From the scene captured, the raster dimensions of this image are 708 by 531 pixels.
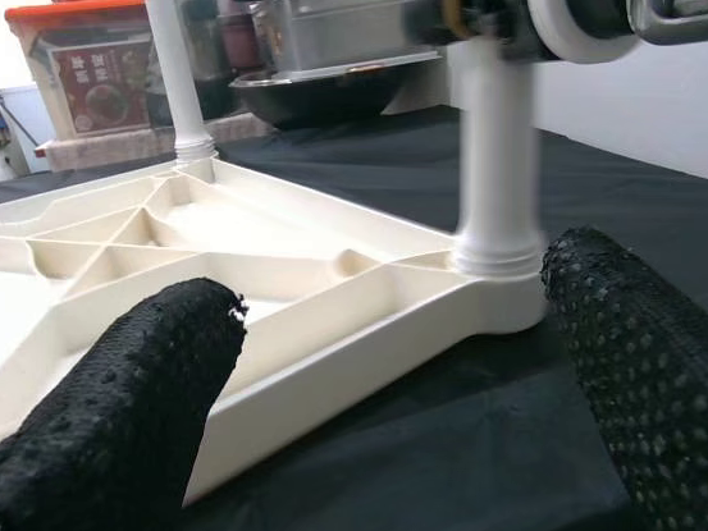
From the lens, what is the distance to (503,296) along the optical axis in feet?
0.844

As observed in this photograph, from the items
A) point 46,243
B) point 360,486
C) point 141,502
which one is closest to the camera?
point 141,502

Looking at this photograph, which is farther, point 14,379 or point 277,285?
point 277,285

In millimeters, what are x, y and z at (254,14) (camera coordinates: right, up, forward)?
(-201, 507, 1034)

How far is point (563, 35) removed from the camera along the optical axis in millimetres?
196

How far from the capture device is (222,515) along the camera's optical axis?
7.35 inches

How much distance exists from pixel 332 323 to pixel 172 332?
187mm

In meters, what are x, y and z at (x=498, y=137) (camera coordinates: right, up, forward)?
(0.067, 0.060, 0.240)

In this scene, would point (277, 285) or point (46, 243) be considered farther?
point (46, 243)

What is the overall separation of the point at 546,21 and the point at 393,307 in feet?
0.512

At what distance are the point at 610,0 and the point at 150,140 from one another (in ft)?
3.630

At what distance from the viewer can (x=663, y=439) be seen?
0.066 metres

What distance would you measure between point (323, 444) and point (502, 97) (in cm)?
16.9

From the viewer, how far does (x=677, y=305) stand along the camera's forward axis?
2.80 inches

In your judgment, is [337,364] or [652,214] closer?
[337,364]

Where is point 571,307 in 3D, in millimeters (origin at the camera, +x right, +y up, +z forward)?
(36, -7, 87)

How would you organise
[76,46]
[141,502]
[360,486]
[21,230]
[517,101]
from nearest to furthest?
[141,502] → [360,486] → [517,101] → [21,230] → [76,46]

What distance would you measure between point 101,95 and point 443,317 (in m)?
1.103

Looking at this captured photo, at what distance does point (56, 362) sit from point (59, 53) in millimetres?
1036

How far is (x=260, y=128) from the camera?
1031mm

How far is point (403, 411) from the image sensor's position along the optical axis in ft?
0.736

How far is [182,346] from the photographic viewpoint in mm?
77

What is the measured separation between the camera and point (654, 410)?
2.63 inches
